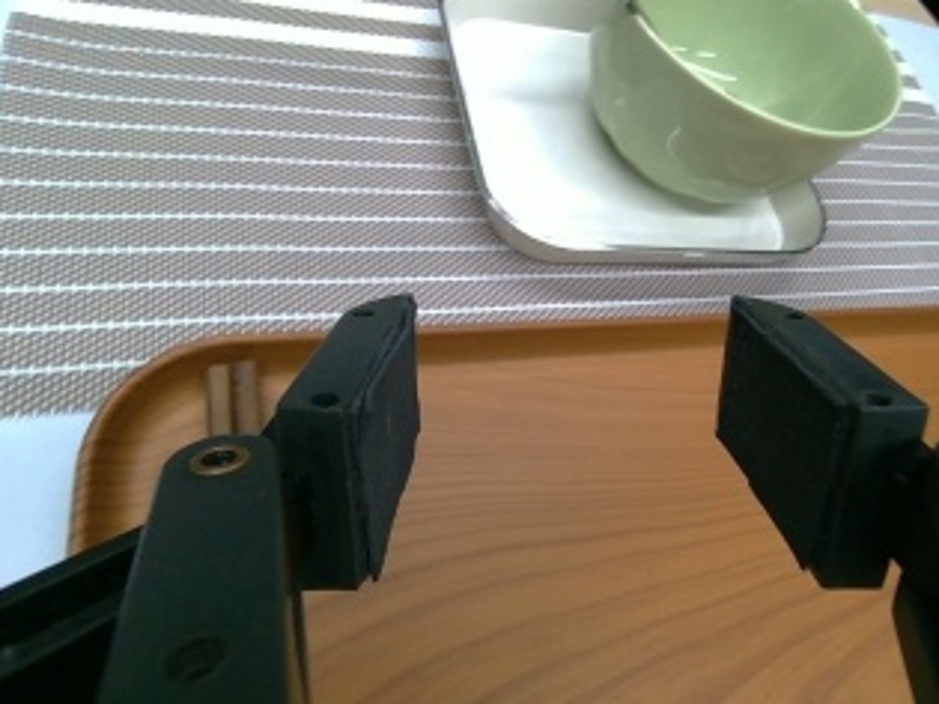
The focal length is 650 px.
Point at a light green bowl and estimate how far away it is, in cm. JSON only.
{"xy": [746, 73], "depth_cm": 29.1}
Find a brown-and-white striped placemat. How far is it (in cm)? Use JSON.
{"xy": [231, 189], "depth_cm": 20.9}
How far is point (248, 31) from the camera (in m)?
0.25
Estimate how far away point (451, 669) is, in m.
0.15
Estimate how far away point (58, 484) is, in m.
0.15
